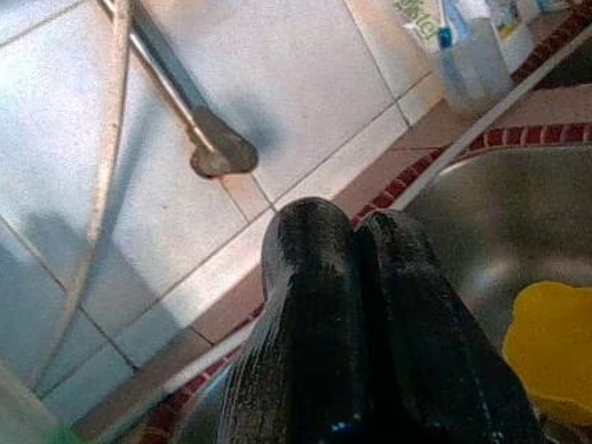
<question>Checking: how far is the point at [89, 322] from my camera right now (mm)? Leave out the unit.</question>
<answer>465</answer>
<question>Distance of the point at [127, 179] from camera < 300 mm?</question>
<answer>Nope.</answer>
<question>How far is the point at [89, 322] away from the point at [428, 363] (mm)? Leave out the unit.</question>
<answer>448</answer>
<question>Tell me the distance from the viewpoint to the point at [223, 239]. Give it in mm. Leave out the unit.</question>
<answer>521</answer>
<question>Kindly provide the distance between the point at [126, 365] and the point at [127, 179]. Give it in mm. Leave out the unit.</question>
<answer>160</answer>
